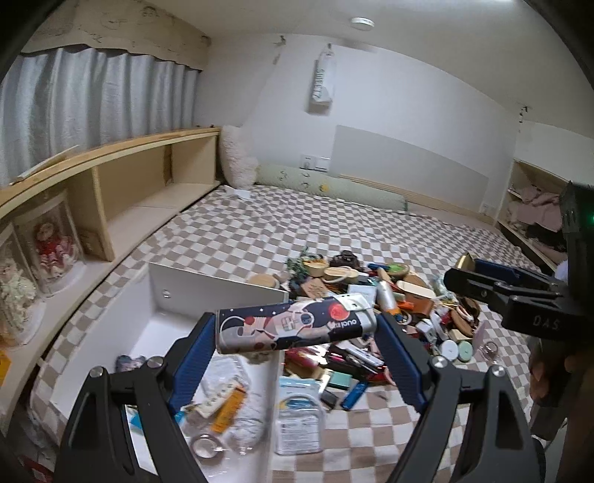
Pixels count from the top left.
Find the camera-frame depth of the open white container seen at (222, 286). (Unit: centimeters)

36.7cm

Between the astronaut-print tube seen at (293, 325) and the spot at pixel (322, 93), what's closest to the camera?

The astronaut-print tube seen at (293, 325)

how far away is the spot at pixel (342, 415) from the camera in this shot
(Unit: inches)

11.7in

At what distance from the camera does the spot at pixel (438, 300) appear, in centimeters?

53.9cm

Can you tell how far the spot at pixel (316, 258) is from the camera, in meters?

0.688m

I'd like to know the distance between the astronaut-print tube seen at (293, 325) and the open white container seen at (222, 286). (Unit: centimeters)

28.8cm

